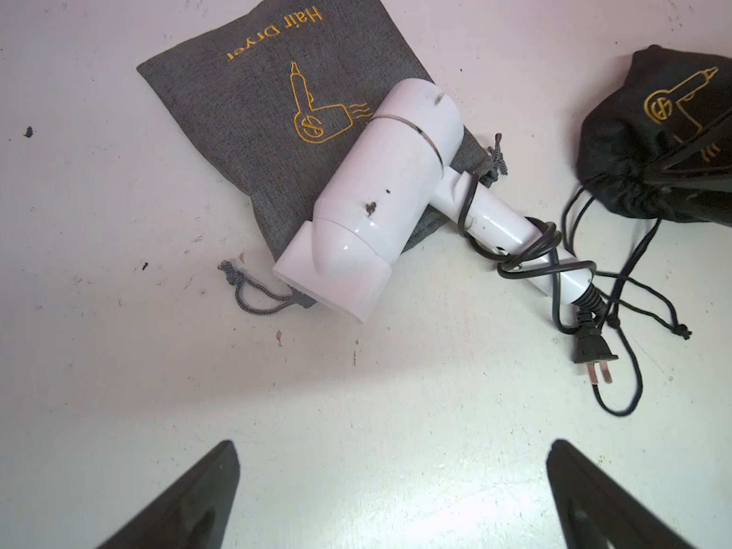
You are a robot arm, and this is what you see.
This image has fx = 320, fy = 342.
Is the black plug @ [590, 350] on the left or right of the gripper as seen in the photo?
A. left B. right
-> B.
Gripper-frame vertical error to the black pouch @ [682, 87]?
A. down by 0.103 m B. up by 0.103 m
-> B.
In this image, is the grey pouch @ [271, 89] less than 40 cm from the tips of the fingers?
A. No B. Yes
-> B.
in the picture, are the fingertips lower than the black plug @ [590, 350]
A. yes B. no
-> A.
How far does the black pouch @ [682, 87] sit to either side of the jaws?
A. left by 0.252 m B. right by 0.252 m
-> B.
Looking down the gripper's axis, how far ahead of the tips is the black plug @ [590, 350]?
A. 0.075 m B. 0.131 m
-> B.
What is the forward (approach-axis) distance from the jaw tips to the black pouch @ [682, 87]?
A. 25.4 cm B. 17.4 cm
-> A.
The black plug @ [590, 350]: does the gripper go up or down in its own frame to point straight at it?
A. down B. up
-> A.
